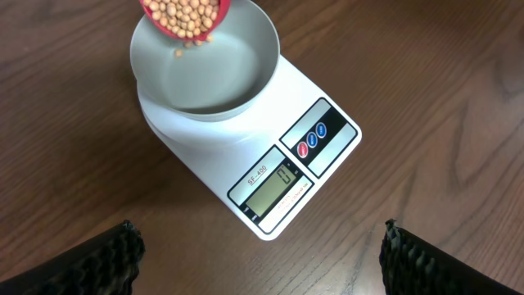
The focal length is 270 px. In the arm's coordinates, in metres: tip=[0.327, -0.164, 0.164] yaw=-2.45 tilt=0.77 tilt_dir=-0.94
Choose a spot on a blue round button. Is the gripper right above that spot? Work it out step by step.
Blue round button: pixel (321, 130)
Going straight down, the gripper lands at: (252, 235)
Offset right in the image ≈ 0.067 m
Offset up in the image ≈ 0.103 m
Image right, in the arm's axes = (cos(yaw), sin(yaw)) = (cos(-2.45), sin(-2.45)) = (-0.770, -0.638)
Image up, in the arm's axes = (-sin(yaw), cos(yaw)) = (0.638, -0.770)
Move = offset right · image right + offset up · image up = 0.067 · (-0.770, -0.638) + 0.103 · (0.638, -0.770) = (0.014, -0.122) m
New position = tip + move = (0.327, -0.164) + (0.014, -0.122) = (0.341, -0.286) m
Distance to move = √(0.014² + (-0.122)²) = 0.123 m
Lined up (within 0.02 m)? 0.123 ≥ 0.02, so no
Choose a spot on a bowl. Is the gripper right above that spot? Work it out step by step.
Bowl: pixel (208, 83)
Going straight down, the gripper lands at: (252, 235)
Offset right in the image ≈ -0.046 m
Offset up in the image ≈ 0.137 m
Image right, in the arm's axes = (cos(yaw), sin(yaw)) = (cos(-2.45), sin(-2.45)) = (-0.770, -0.638)
Image up, in the arm's axes = (-sin(yaw), cos(yaw)) = (0.638, -0.770)
Move = offset right · image right + offset up · image up = -0.046 · (-0.770, -0.638) + 0.137 · (0.638, -0.770) = (0.123, -0.076) m
New position = tip + move = (0.327, -0.164) + (0.123, -0.076) = (0.450, -0.240) m
Distance to move = √(0.123² + (-0.076)²) = 0.145 m
Lined up (within 0.02 m)? 0.145 ≥ 0.02, so no
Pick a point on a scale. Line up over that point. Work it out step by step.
Scale: pixel (264, 156)
Going straight down, the gripper lands at: (252, 235)
Offset right in the image ≈ 0.010 m
Offset up in the image ≈ 0.073 m
Image right, in the arm's axes = (cos(yaw), sin(yaw)) = (cos(-2.45), sin(-2.45)) = (-0.770, -0.638)
Image up, in the arm's axes = (-sin(yaw), cos(yaw)) = (0.638, -0.770)
Move = offset right · image right + offset up · image up = 0.010 · (-0.770, -0.638) + 0.073 · (0.638, -0.770) = (0.039, -0.063) m
New position = tip + move = (0.327, -0.164) + (0.039, -0.063) = (0.366, -0.227) m
Distance to move = √(0.039² + (-0.063)²) = 0.074 m
Lined up before the move (within 0.02 m)? 0.074 ≥ 0.02, so no
